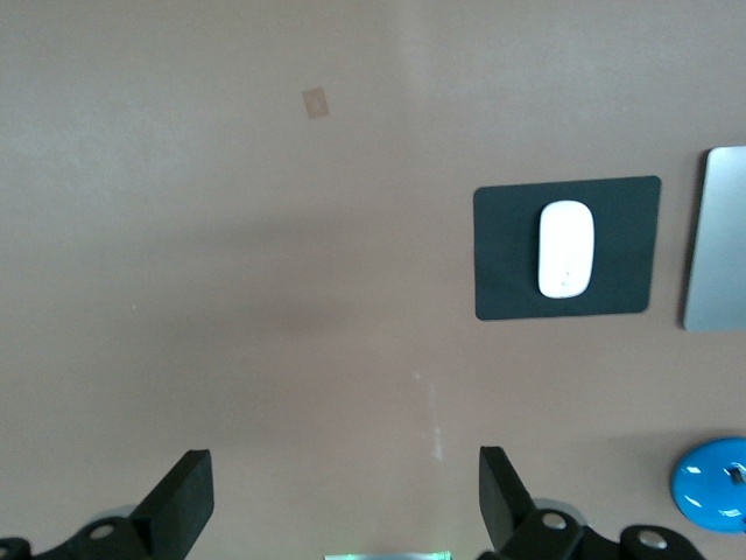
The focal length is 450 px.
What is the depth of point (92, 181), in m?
0.532
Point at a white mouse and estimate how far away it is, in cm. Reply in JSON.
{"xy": [565, 226], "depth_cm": 51.1}
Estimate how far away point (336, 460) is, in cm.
63.6
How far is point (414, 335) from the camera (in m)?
0.570
